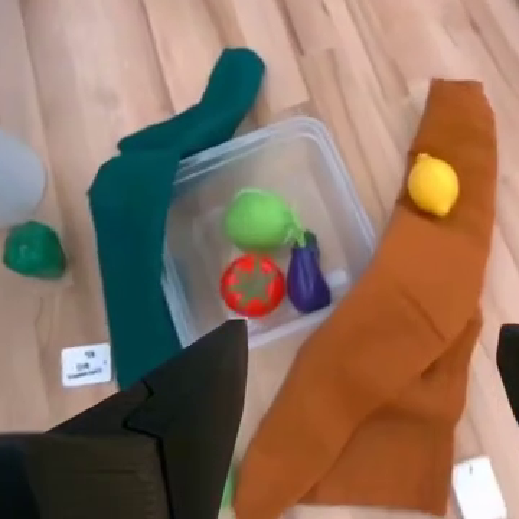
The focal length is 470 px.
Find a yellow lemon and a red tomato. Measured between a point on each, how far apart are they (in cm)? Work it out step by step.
Yellow lemon: pixel (433, 185), depth ≈ 40.7 cm
Red tomato: pixel (253, 287), depth ≈ 38.4 cm
Gap across the image ≈ 17.7 cm
Depth gap = 40.7 - 38.4 = 2.3 cm
Total distance = √(gap across the image² + depth gap²) = √(17.7² + 2.3²) = 17.8 cm
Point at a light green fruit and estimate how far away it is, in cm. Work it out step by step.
Pixel: (263, 228)
Opposite edges: (234, 198), (282, 246)
Size in pixels = √((282 - 234)² + (246 - 198)²) = 68 px
Physical size ≈ 6.0 cm
Depth = focal length × physical size / size in pixels = 470 × 6.0 / 68 = 41.5 cm
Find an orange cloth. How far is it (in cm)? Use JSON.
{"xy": [352, 441], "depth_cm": 38.7}
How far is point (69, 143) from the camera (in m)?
0.487
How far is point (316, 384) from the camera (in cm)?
36.3
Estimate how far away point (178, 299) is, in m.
0.367
